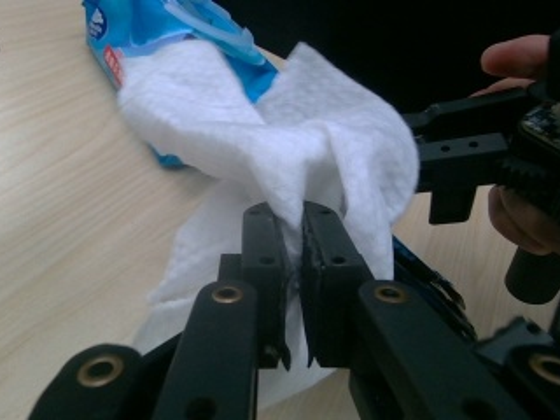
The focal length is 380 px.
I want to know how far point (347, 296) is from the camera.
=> ~7.4 centimeters.
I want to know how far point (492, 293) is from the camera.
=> ~28.5 centimeters.
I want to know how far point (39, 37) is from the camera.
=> ~33.4 centimeters.
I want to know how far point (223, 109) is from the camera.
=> ~11.5 centimeters.
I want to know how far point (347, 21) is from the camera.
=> ~44.6 centimeters.
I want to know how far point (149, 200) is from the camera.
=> ~24.8 centimeters.
